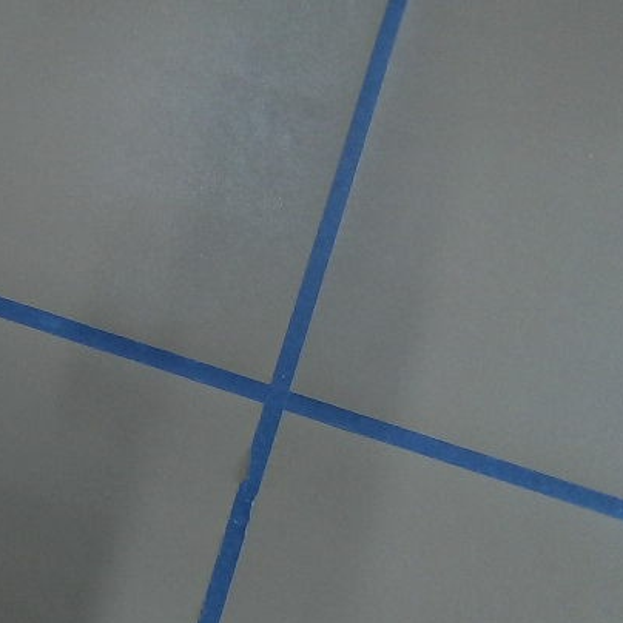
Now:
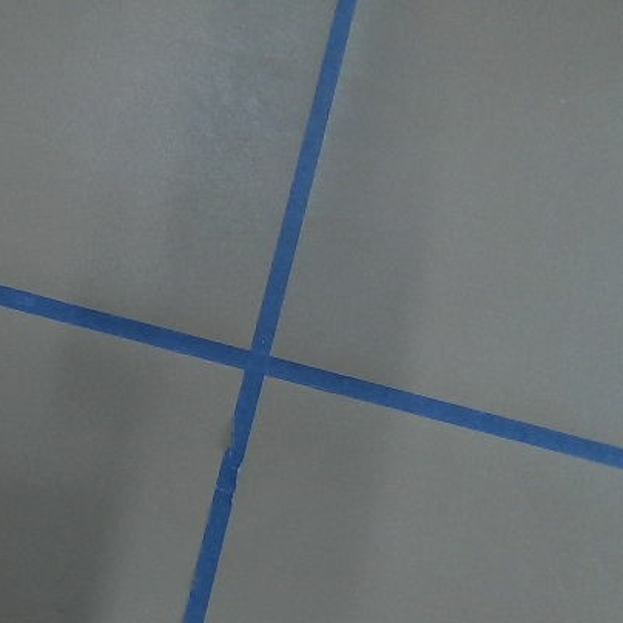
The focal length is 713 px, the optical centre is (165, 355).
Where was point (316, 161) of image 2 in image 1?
[345, 201]
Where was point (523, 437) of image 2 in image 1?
[534, 486]
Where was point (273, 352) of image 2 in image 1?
[293, 387]
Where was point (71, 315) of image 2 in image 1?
[96, 339]
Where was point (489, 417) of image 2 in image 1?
[502, 464]
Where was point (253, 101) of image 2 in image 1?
[286, 138]
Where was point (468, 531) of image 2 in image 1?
[475, 576]
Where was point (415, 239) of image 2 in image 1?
[438, 284]
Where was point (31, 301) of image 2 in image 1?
[57, 323]
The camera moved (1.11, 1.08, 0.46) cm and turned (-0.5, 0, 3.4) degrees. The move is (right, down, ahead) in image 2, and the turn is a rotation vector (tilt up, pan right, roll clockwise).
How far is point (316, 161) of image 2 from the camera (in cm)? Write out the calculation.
Same point in image 1: (345, 201)
Lens distortion: small
Without the rotation = (345, 201) rotated by (0.5, 0, -3.4) degrees = (336, 184)
Shift in y = 184 - 161 = 23 px
Pixels from centre = 184 - 355 = -171 px
Depth = (focal length × move down - pixels from centre × move ahead) / shift = (713 × 1.08 - (-171) × 0.46) / 23 = (770.04 - (-78.66)) / 23 = 848.7 / 23 = 36.9 cm
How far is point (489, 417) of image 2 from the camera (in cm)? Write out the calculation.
Same point in image 1: (502, 464)
Lens distortion: small
Without the rotation = (502, 464) rotated by (0.5, 0, -3.4) degrees = (507, 438)
Shift in y = 438 - 417 = 21 px
Pixels from centre = 438 - 355 = 83 px
Depth = (focal length × move down - pixels from centre × move ahead) / shift = (713 × 1.08 - 83 × 0.46) / 21 = (770.04 - 38.18) / 21 = 731.86 / 21 = 34.9 cm
